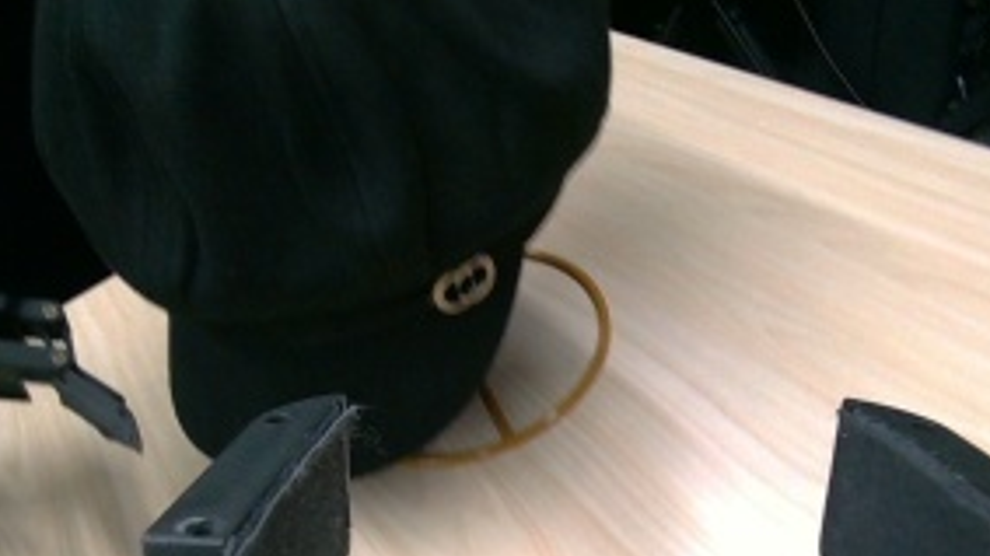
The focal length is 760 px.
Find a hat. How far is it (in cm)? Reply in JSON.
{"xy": [316, 127], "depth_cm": 21.3}
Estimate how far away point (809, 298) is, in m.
0.380
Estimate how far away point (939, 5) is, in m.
1.179
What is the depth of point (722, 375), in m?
0.362
